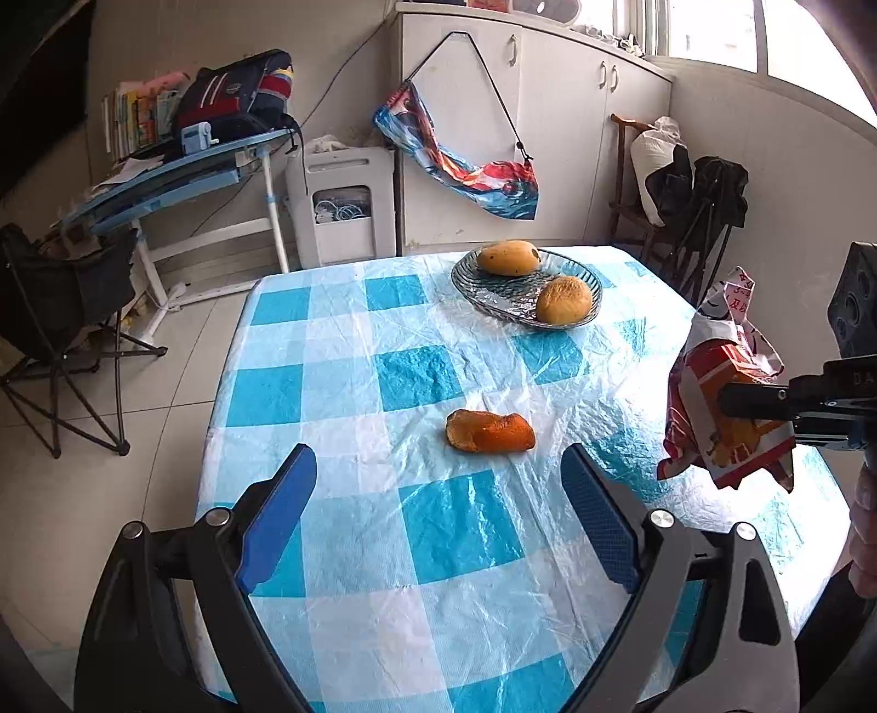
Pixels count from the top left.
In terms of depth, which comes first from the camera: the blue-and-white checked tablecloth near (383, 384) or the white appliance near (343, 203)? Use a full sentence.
The nearer to the camera, of the blue-and-white checked tablecloth near (383, 384) and the white appliance near (343, 203), is the blue-and-white checked tablecloth.
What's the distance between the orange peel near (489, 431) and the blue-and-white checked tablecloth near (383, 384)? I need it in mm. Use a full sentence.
A straight line from the orange peel near (489, 431) to the blue-and-white checked tablecloth near (383, 384) would be 85 millimetres long.
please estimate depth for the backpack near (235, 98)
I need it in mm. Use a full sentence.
Relative to the camera, the backpack near (235, 98) sits at a depth of 547 millimetres.
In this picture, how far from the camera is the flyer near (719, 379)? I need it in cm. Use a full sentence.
The flyer near (719, 379) appears at a camera distance of 12.4 centimetres.
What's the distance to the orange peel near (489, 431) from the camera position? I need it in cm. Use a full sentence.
Seen from the camera, the orange peel near (489, 431) lies at a depth of 18.2 centimetres.
